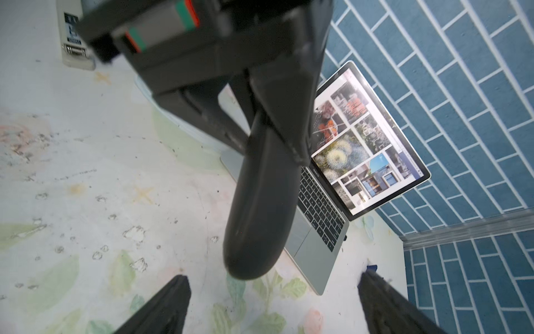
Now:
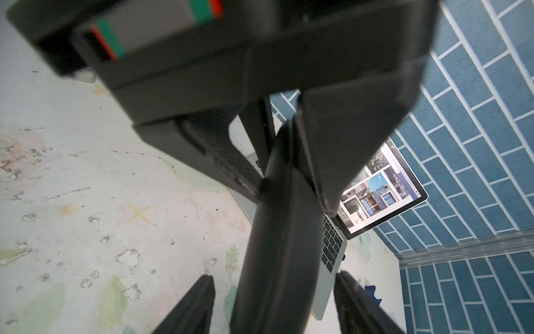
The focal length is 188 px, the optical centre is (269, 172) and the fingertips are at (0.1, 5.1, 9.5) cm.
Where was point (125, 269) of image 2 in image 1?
[132, 244]
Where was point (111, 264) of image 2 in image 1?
[119, 240]
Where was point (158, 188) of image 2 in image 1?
[160, 170]
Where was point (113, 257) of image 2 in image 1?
[121, 233]
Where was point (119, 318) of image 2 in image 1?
[129, 287]
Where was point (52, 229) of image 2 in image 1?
[64, 207]
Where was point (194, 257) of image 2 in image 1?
[196, 234]
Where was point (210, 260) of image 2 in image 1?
[212, 237]
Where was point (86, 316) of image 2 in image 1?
[98, 285]
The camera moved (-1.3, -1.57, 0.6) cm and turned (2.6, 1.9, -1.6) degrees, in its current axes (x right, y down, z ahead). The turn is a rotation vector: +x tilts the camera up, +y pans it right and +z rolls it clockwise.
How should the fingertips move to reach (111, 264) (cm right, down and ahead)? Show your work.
Match in image 1: (119, 240)
Lens distortion: small
Corrected for the turn = (119, 240) rotated by (-2.6, -1.9, 1.6) degrees = (104, 247)
Parallax in y = 247 - 264 = -17 px
Pixels from centre = 247 - 172 = 75 px
Depth = (focal length * move down - pixels from centre * move ahead) / parallax = (188 * (-1.57) - 75 * 0.6) / (-17) = (-295.16 - 45) / (-17) = -340.16 / (-17) = 20.0 cm
Right of the camera ≈ -16.9 cm
Down from the camera ≈ 9.2 cm
From the fingertips = (right, down, depth) - fingertips = (-16.9, 9.2, 20.0) - (0.1, 5.1, 9.5) = (-17.0, 4.1, 10.5) cm
Is that point where the fingertips would close? no
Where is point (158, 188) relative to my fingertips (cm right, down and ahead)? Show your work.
Match in image 1: (160, 170)
Lens distortion: small, but non-square pixels can throw off triangulation
Depth ≈ 27.0 cm
Right of the camera ≈ -16.0 cm
Down from the camera ≈ 2.1 cm
From the fingertips = (right, down, depth) - fingertips = (-16.0, 2.1, 27.0) - (0.1, 5.1, 9.5) = (-16.1, -3.0, 17.5) cm
Is that point where the fingertips would close? no
